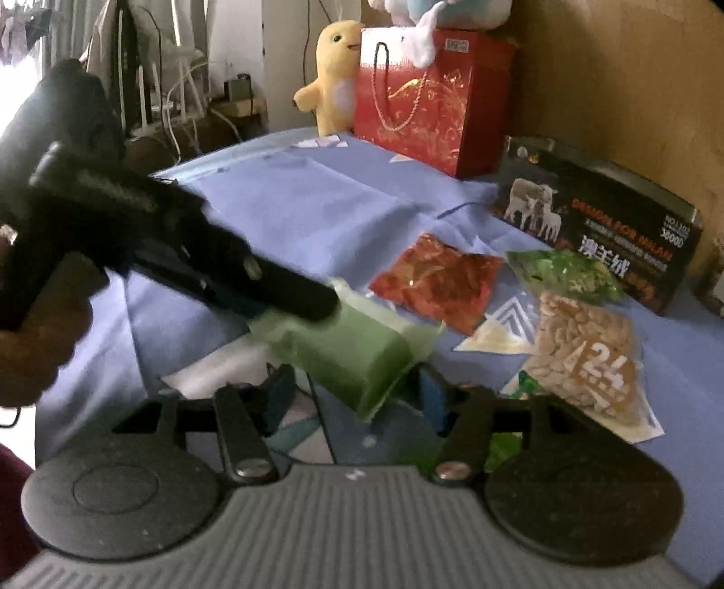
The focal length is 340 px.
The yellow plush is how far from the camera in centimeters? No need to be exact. 48 cm
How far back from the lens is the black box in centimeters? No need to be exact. 22 cm
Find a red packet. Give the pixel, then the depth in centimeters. (439,281), 21 cm
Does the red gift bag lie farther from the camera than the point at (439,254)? yes
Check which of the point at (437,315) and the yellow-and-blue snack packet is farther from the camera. no yellow-and-blue snack packet in this image
